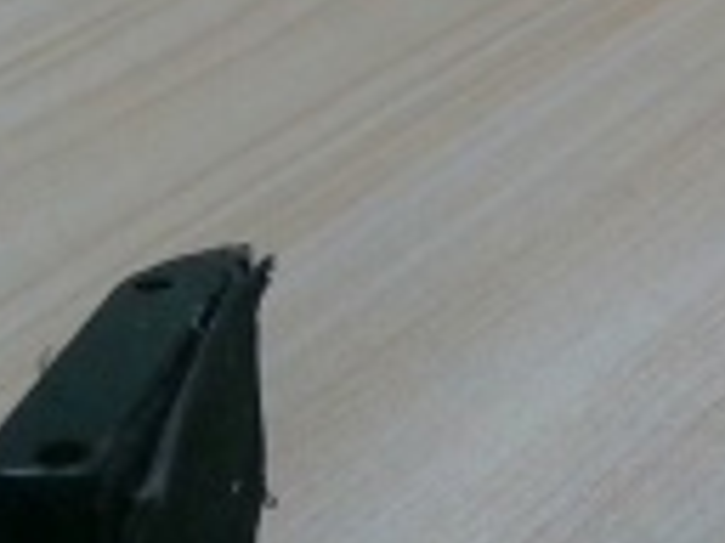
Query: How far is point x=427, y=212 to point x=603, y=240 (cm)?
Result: 2.6
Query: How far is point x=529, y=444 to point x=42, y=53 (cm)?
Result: 10.7
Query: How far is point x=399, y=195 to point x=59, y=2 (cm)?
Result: 7.4
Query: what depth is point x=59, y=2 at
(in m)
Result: 0.215
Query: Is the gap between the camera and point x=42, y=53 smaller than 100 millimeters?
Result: No
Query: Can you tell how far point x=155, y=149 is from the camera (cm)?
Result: 19.0
